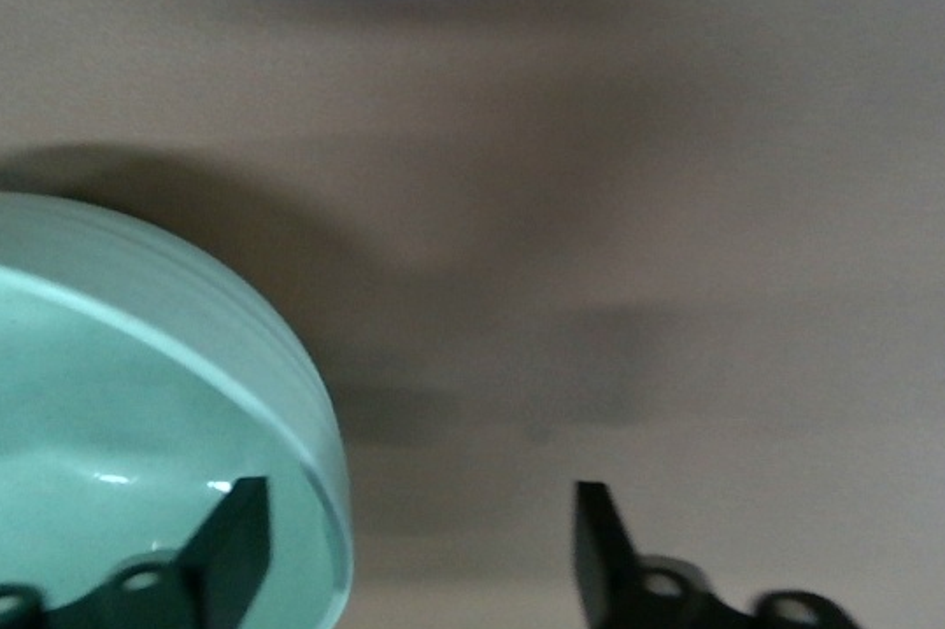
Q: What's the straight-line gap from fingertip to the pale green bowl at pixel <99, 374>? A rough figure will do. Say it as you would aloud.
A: Nine centimetres.
